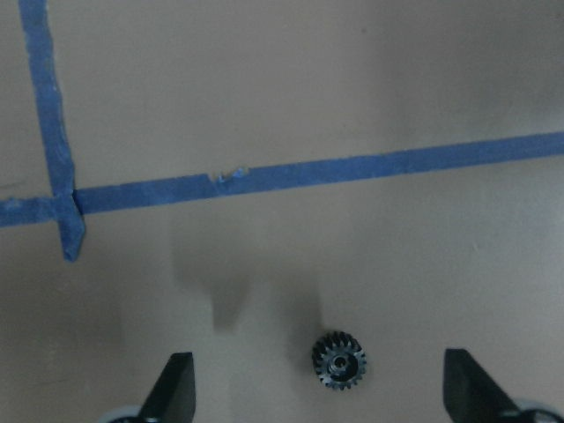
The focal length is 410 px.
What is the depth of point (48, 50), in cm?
15.2
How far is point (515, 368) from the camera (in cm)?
19.0
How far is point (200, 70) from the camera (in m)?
0.158
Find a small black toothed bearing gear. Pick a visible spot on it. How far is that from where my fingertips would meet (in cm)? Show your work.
Where the fingertips would meet: pixel (316, 359), depth ≈ 16.0 cm
Small black toothed bearing gear: pixel (339, 359), depth ≈ 17.4 cm
Forward = object depth − fingertip depth = 17.4 − 16.0 = 1.4 cm
Right of the fingertips ≈ 1.1 cm
Down from the fingertips ≈ 0.5 cm
Distance = √(forward² + right² + down²) = √(1.4² + 1.1² + 0.5²) = 1.8 cm
